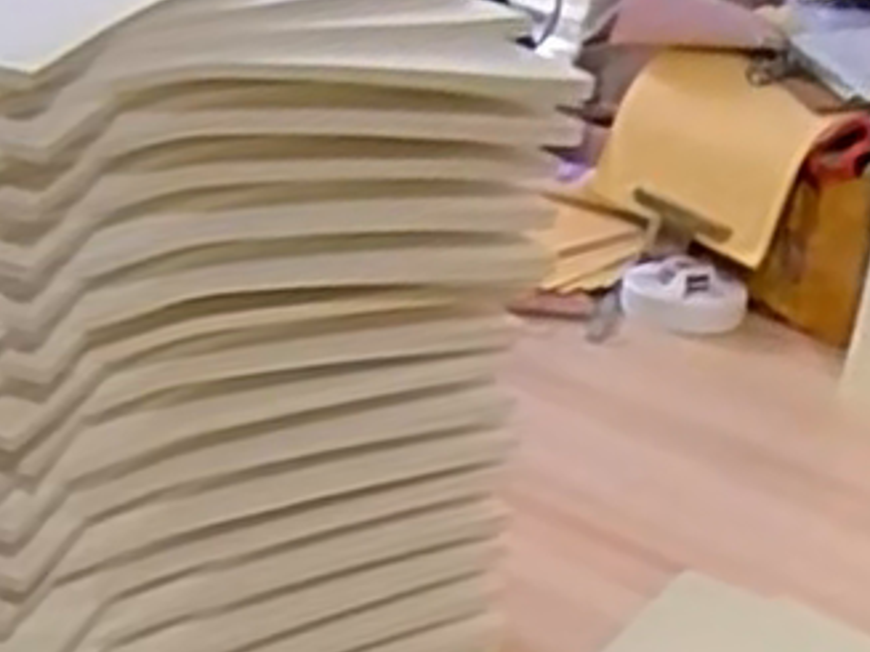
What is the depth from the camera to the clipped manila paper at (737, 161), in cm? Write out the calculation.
Edges: (622, 100), (792, 191)
Real span across the view ≈ 15.2 cm
Span in the image = √((792 − 622)² + (191 − 100)²) = 193 px
Focal length ≈ 1650 px
Distance from the camera = focal length × real span ÷ span in the image = 1650 × 15.2 ÷ 193 = 129.9 cm
